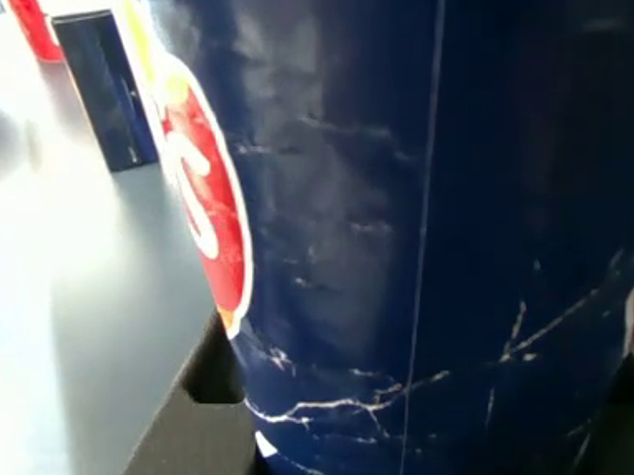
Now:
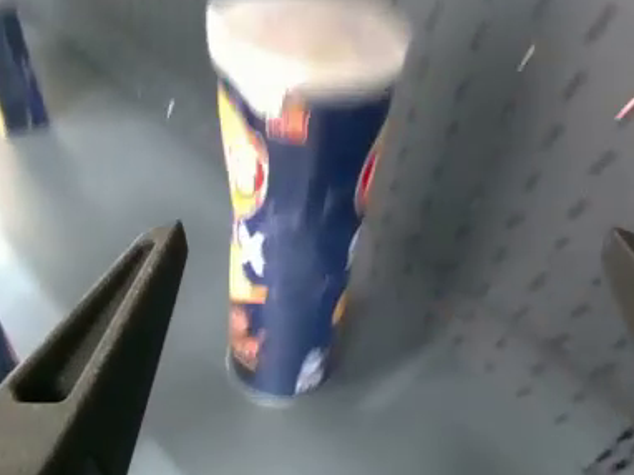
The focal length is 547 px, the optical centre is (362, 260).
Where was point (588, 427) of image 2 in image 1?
out of view
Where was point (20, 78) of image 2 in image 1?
[121, 103]
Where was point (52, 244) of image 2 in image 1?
[112, 316]
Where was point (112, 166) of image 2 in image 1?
hidden
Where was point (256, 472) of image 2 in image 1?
out of view
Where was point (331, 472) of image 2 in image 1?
out of view
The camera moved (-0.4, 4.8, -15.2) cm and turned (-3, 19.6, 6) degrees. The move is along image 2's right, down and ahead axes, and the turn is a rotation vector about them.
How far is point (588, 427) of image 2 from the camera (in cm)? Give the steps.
Same point in image 1: out of view, so can't triangulate
Depth ≈ 29.3 cm
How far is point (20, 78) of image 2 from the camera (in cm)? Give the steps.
Same point in image 1: (121, 103)
Lens distortion: small
Without the rotation = (121, 103) rotated by (3, -19.6, -6) degrees = (-187, 70)
Shift in x = -187 − 20 = -207 px
Pixels from centre = -187 − 362 = -549 px
Depth = (focal length × move right − pixels from centre × move ahead) / shift = (547 × (-0.4) − (-549) × (-15.2)) / (-207) = (-218.8 − 8344.8) / (-207) = -8563.6 / (-207) = 41.4 cm
